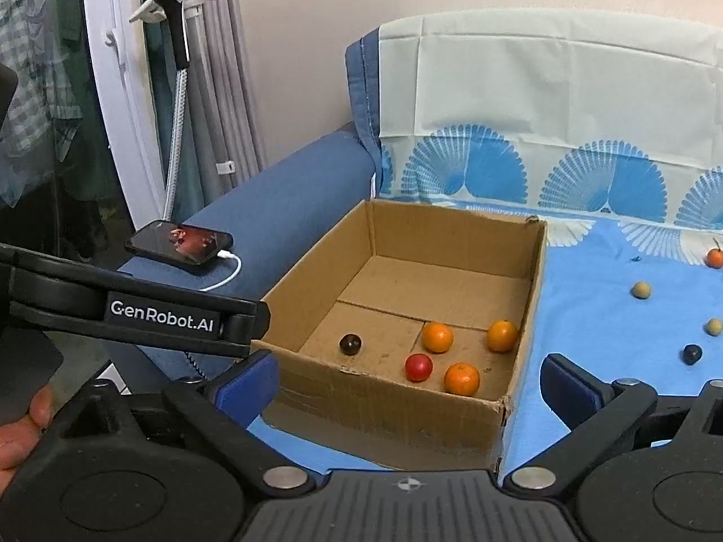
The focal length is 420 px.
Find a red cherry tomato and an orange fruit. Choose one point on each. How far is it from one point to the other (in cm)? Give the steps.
Red cherry tomato: pixel (419, 364), depth ≈ 45.7 cm
Orange fruit: pixel (463, 379), depth ≈ 42.7 cm
Gap in the image plane ≈ 4.6 cm
Depth gap = 45.7 − 42.7 = 3.0 cm
Distance = √(gap in the image plane² + depth gap²) = √(4.6² + 3.0²) = 5.5 cm
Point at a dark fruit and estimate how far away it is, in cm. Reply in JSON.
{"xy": [350, 343], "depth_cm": 49.9}
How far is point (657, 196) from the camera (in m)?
0.746
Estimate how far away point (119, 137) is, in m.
0.975
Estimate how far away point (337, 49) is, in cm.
101.3
